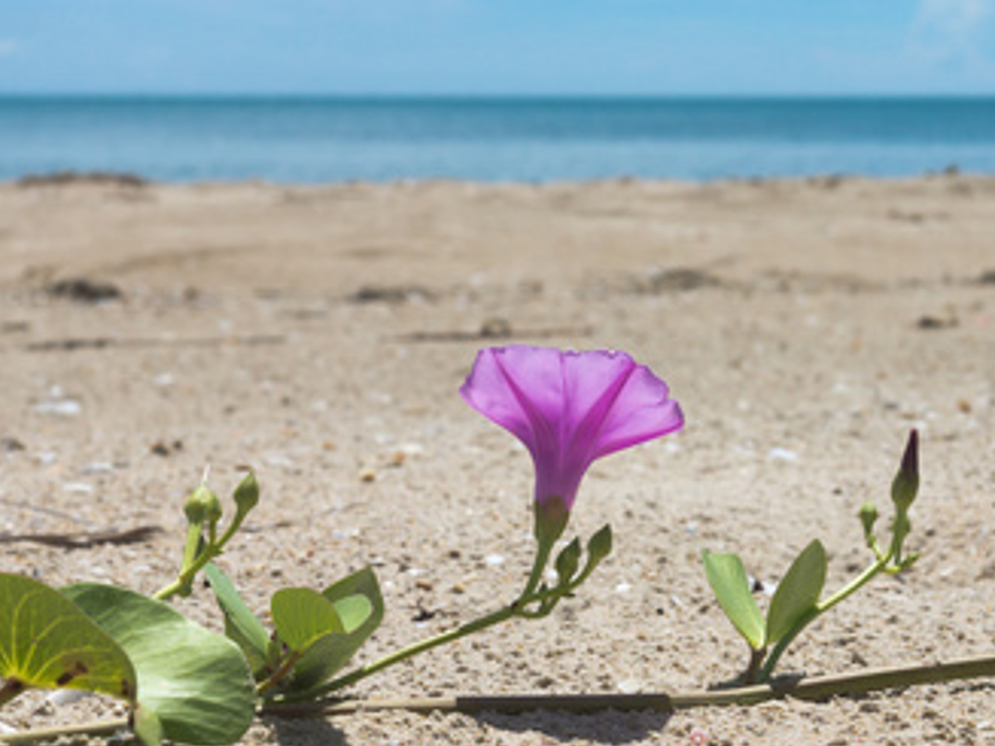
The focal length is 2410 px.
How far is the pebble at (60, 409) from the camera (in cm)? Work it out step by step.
Edge pixels: (34, 408), (81, 408)
Real size ≈ 2.7 cm
Apparent size = 81 − 34 = 47 px
Distance from the camera = focal length × real size / apparent size = 2410 × 2.7 / 47 = 138.4 cm
